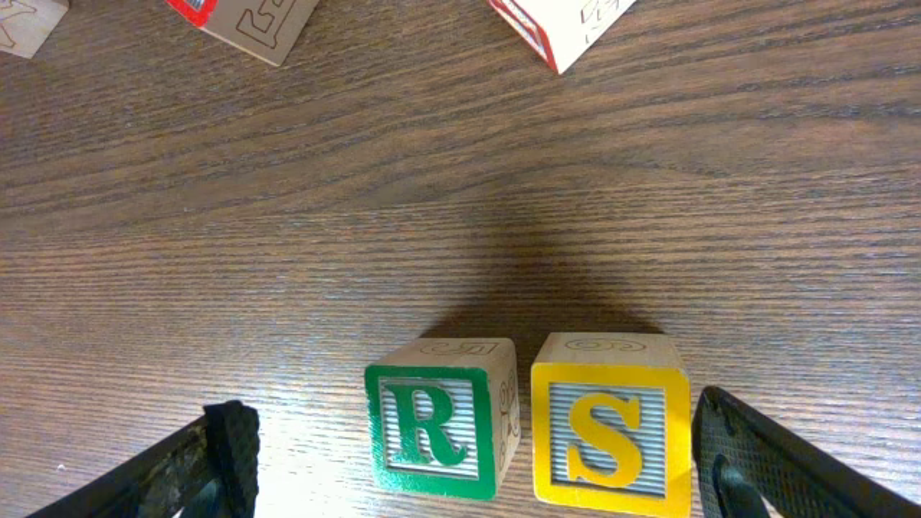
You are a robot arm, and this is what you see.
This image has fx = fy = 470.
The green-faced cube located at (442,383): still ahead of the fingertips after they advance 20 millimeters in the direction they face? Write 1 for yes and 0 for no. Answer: 0
